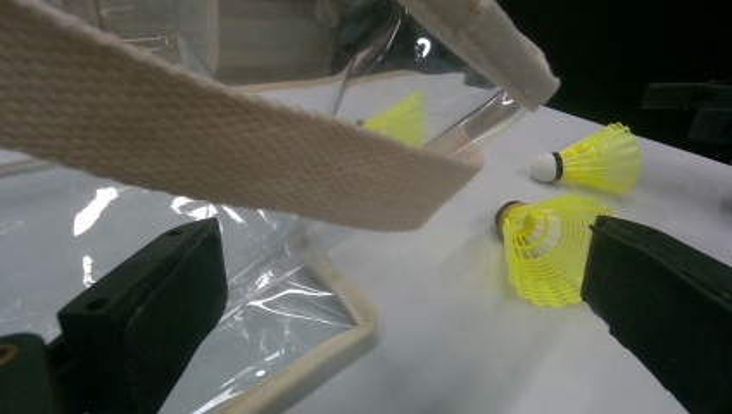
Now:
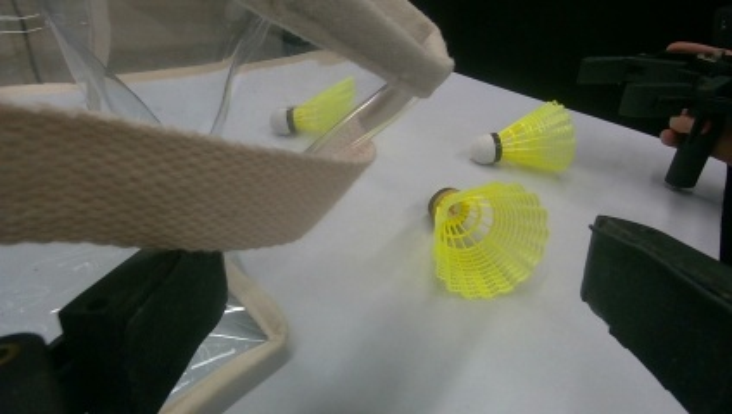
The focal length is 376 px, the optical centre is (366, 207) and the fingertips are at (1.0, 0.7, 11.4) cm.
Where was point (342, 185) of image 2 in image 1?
[456, 184]
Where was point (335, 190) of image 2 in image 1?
[449, 188]
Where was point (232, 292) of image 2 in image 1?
[323, 281]
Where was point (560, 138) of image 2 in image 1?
[624, 160]
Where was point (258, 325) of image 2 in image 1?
[348, 312]
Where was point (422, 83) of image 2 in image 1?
[536, 98]
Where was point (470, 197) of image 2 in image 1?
[538, 210]
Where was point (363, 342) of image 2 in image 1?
[441, 337]
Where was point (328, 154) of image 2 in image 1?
[444, 154]
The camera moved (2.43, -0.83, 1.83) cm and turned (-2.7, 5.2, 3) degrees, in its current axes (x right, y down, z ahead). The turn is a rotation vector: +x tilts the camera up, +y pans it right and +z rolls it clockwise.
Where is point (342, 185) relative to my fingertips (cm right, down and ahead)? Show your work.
Same point in image 1: (456, 184)
Lens distortion: small
With the camera's turn undone = (456, 184) rotated by (2.7, -5.2, -3) degrees = (419, 163)
Shift in x = 419 - 342 = 77 px
Pixels from centre = 419 - 366 = 53 px
Depth = (focal length · move right - pixels from centre · move ahead) / shift = (376 · 2.43 - 53 · 1.83) / 77 = (913.68 - 96.99) / 77 = 816.69 / 77 = 10.6 cm
Right of the camera = (x - centre x) · depth / focal length = (342 - 366) · 10.6 / 376 = -0.7 cm
Down from the camera = (y - centre y) · depth / focal length = (185 - 207) · 10.6 / 376 = -0.6 cm
From the fingertips = (right, down, depth) - fingertips = (-0.7, -0.6, 10.6) - (1.0, 0.7, 11.4) = (-1.7, -1.3, -0.8) cm
If I closed now, would that point be between the fingertips? maybe
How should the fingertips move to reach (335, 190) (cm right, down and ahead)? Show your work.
Same point in image 1: (449, 188)
Lens distortion: small
With the camera's turn undone = (449, 188) rotated by (2.7, -5.2, -3) degrees = (413, 167)
Shift in x = 413 - 335 = 78 px
Pixels from centre = 413 - 366 = 47 px
Depth = (focal length · move right - pixels from centre · move ahead) / shift = (376 · 2.43 - 47 · 1.83) / 78 = (913.68 - 86.01) / 78 = 827.67 / 78 = 10.6 cm
Right of the camera = (x - centre x) · depth / focal length = (335 - 366) · 10.6 / 376 = -0.9 cm
Down from the camera = (y - centre y) · depth / focal length = (190 - 207) · 10.6 / 376 = -0.5 cm
From the fingertips = (right, down, depth) - fingertips = (-0.9, -0.5, 10.6) - (1.0, 0.7, 11.4) = (-1.9, -1.2, -0.8) cm
If I closed now, would that point be between the fingertips? maybe
